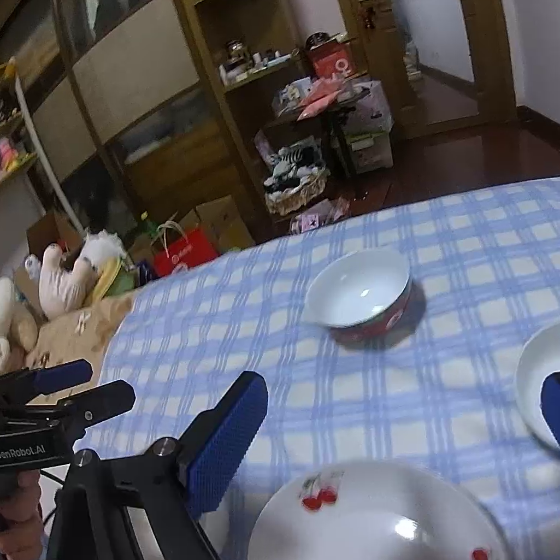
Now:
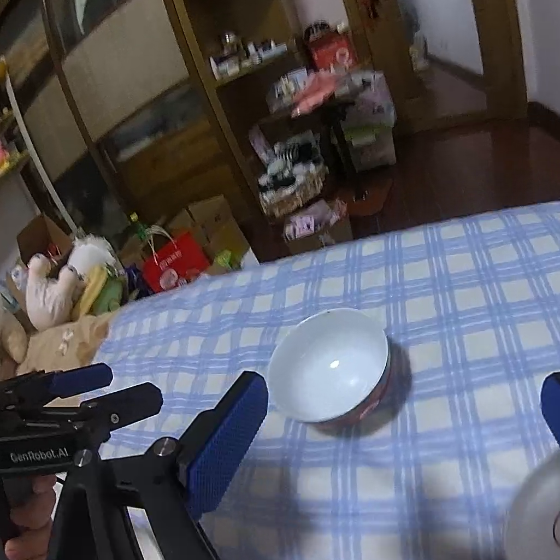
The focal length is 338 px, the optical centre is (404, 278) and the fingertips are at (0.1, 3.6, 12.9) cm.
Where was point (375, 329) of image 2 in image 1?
[396, 263]
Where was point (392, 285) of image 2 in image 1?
[405, 239]
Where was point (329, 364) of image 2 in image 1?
[358, 294]
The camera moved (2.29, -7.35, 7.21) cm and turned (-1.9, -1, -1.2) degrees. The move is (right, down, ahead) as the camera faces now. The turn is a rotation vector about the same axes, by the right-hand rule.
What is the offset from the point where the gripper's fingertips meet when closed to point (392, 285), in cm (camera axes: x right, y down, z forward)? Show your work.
In image 1: (405, 239)
Lens distortion: small
With the camera's turn undone = (405, 239) rotated by (1.9, 1, 1.2) degrees = (412, 228)
Shift in y = 228 − 285 = -57 px
Pixels from centre = 228 − 278 = -50 px
Depth = (focal length × move down − pixels from centre × move ahead) ÷ shift = (338 × (-7.35) − (-50) × 7.21) ÷ (-57) = (-2484.3 − (-360.5)) ÷ (-57) = -2123.8 ÷ (-57) = 37.3 cm
Right of the camera = (x − centre x) × depth ÷ focal length = (392 − 404) × 37.3 ÷ 338 = -1.3 cm
Down from the camera = (y − centre y) × depth ÷ focal length = (285 − 278) × 37.3 ÷ 338 = 0.8 cm
From the fingertips = (right, down, depth) − fingertips = (-1.3, 0.8, 37.3) − (0.1, 3.6, 12.9) = (-1.4, -2.8, 24.4) cm
Would closing now pinch that exact spot? no
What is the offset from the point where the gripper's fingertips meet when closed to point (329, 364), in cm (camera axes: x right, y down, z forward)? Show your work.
In image 1: (358, 294)
Lens distortion: small
With the camera's turn undone = (358, 294) rotated by (1.9, 1, 1.2) degrees = (364, 282)
Shift in y = 282 − 364 = -82 px
Pixels from centre = 282 − 278 = 4 px
Depth = (focal length × move down − pixels from centre × move ahead) ÷ shift = (338 × (-7.35) − 4 × 7.21) ÷ (-82) = (-2484.3 − 28.84) ÷ (-82) = -2513.14 ÷ (-82) = 30.6 cm
Right of the camera ≈ -7.1 cm
Down from the camera ≈ 8.1 cm
From the fingertips = (right, down, depth) − fingertips = (-7.1, 8.1, 30.6) − (0.1, 3.6, 12.9) = (-7.2, 4.5, 17.7) cm
Would closing now pinch that exact spot? no
